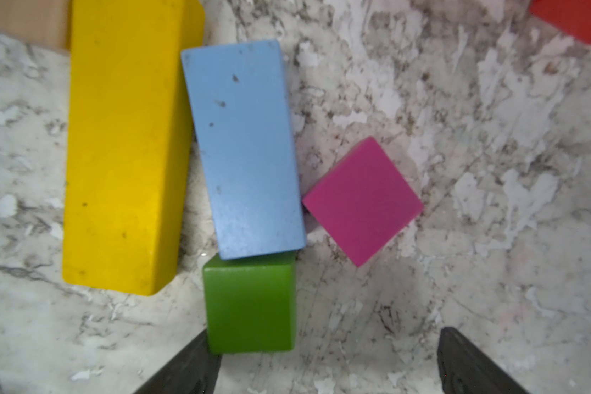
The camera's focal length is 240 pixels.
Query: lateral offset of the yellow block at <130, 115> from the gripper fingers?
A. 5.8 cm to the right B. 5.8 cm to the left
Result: B.
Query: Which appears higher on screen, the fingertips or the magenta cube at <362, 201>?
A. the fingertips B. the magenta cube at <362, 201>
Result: B.
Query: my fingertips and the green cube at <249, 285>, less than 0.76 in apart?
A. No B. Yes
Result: A.
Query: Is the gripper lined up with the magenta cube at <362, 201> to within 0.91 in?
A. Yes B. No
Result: B.
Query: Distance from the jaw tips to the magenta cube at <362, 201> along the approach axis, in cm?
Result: 0.8 cm
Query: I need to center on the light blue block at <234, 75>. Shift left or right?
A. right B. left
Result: B.
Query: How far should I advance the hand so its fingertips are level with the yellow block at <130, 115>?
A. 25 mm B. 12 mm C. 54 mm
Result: B.
